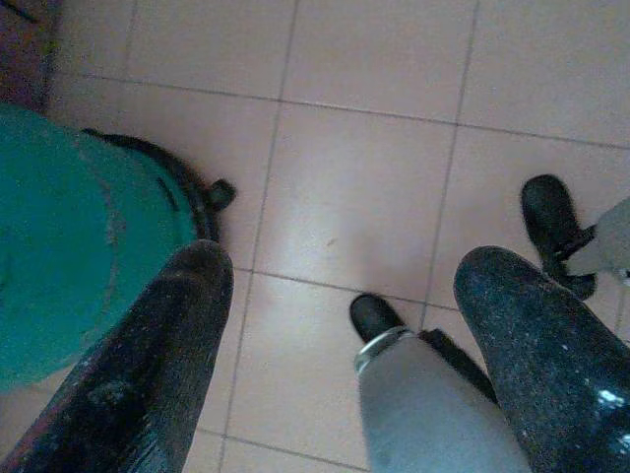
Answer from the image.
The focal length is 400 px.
Please tell me the depth of pixel (x=51, y=334) as seen from the camera. Answer: roughly 32.8 centimeters
Depth reading at pixel (x=473, y=282)? Answer: roughly 9.3 centimeters
At what distance from the camera does pixel (x=56, y=329) appear? Answer: roughly 33.0 centimeters
Depth of pixel (x=263, y=285) from the viewer? Answer: roughly 67.1 centimeters
From where this photo was taken, how far away is pixel (x=304, y=132)? Answer: roughly 64.6 centimeters
Work out how far pixel (x=600, y=296) is from the camera's viewpoint. Answer: roughly 62.5 centimeters
What depth does the camera see pixel (x=554, y=263) at? Answer: roughly 59.0 centimeters
